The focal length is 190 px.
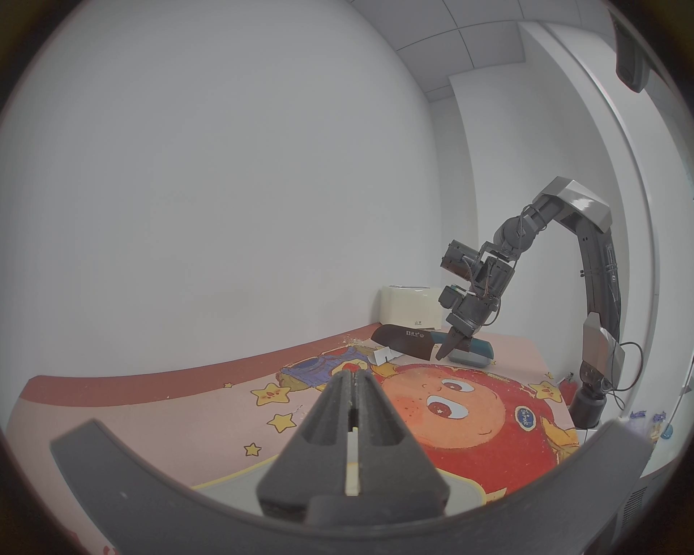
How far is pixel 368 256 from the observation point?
71.3cm

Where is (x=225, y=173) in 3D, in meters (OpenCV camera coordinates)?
(-0.261, -0.224, 0.331)

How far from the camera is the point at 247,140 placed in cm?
35.4

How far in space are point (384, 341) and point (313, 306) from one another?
0.715 ft

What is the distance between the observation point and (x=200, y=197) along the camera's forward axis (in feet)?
0.987

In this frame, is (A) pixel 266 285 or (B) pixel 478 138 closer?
(A) pixel 266 285

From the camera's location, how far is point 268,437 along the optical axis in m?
0.178

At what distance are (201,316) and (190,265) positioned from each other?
103 mm

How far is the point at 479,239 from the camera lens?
3.682 feet

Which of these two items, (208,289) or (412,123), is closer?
(208,289)

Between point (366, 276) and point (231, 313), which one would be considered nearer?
point (231, 313)

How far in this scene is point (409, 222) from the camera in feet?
3.118

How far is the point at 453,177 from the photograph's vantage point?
128.0 centimetres

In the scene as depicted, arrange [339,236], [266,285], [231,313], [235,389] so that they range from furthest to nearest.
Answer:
[339,236] > [266,285] > [231,313] > [235,389]

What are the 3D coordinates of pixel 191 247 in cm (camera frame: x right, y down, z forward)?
(-29.8, -5.7, 29.8)

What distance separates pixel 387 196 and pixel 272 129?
0.547 m

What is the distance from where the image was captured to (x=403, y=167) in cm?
91.0

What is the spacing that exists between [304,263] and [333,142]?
425 millimetres

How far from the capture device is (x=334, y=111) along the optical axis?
0.543 m

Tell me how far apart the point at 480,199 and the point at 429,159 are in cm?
48.3

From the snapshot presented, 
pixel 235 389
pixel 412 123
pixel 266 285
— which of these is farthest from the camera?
pixel 412 123

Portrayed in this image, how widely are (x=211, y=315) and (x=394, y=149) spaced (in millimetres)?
1035

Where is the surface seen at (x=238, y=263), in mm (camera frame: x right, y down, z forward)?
(-232, -28, 372)
